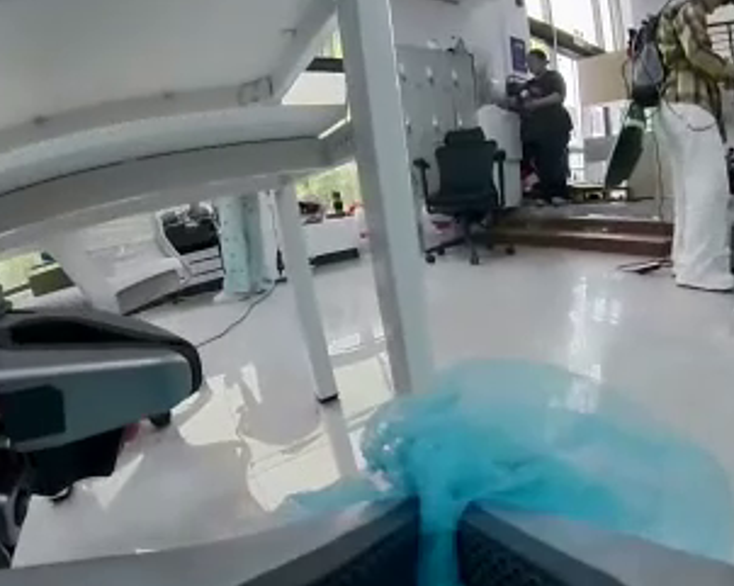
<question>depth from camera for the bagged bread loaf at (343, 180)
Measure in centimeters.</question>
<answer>I can't see the bagged bread loaf here.</answer>
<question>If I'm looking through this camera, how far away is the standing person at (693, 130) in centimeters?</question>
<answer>111.1 centimetres</answer>
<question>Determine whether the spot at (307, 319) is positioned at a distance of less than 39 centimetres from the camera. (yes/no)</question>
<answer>No</answer>
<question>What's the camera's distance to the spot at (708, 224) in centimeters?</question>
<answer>116.4 centimetres</answer>
